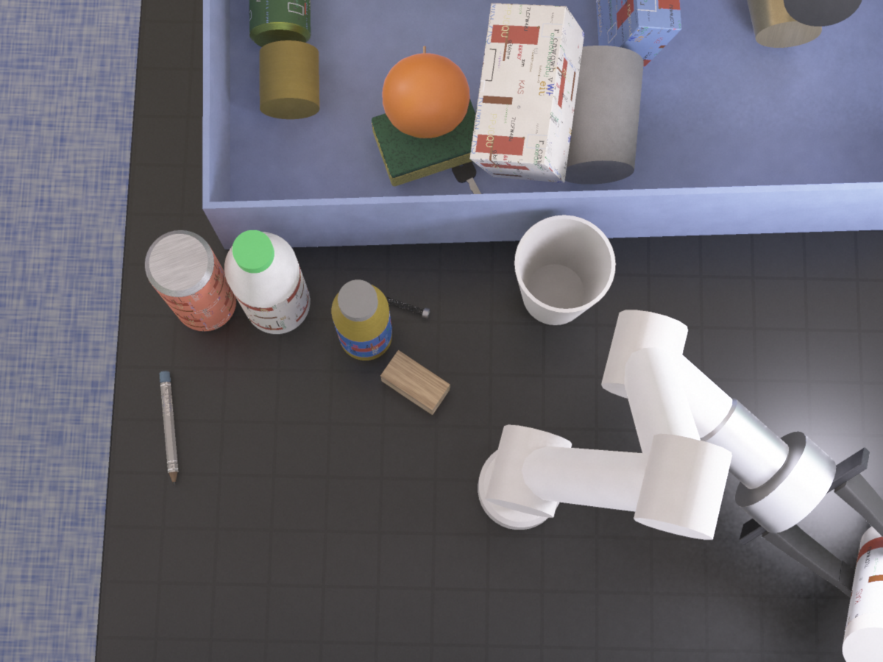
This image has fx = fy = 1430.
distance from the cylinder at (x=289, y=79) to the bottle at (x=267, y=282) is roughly 215 millimetres
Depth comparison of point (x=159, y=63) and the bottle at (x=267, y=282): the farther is point (x=159, y=63).
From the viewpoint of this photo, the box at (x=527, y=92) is 1110 millimetres away.
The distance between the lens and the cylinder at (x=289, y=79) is 1208 millimetres.
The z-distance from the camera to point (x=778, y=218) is 1196 millimetres.
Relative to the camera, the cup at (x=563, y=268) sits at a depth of 1227 millimetres.
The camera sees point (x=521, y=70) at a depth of 1114 millimetres.
